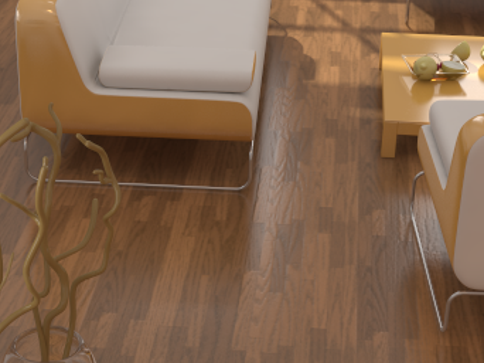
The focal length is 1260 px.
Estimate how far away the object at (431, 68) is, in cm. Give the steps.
Endpoints: (408, 68), (466, 64)
True size ≈ 23.3 cm
Size in pixels = √((466 - 408)² + (68 - 64)²) = 58 px
Depth = focal length · true size / size in pixels = 1260 · 23.3 / 58 = 506.2 cm
